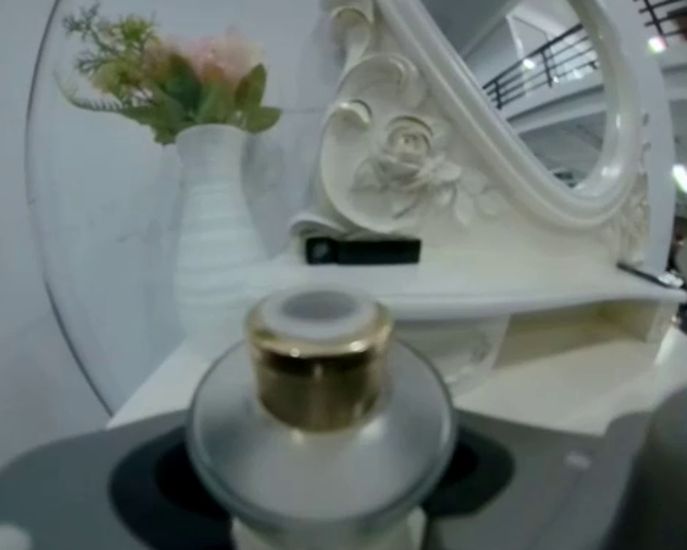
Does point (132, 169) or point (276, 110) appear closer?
point (276, 110)

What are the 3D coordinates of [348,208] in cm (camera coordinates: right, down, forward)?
(0.6, -6.4, 20.9)

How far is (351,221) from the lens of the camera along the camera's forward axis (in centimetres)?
21.0

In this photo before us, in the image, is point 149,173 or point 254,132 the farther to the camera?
point 149,173

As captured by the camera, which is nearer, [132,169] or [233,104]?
[233,104]

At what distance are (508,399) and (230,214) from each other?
0.263 m

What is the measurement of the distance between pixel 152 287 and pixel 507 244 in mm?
503

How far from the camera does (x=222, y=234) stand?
0.148 m

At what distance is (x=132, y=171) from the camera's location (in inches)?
8.58

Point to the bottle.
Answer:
(322, 438)

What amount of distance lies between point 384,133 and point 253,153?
149mm

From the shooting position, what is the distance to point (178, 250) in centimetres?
14.6

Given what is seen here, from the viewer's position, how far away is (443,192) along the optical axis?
21.5 centimetres

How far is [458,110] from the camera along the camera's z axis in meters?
0.181

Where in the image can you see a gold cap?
(319, 364)

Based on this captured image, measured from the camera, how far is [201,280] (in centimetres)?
14.3

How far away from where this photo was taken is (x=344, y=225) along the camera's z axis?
21.3 centimetres

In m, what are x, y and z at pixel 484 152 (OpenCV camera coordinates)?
(0.148, -0.128, 0.197)

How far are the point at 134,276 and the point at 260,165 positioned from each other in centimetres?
27.5
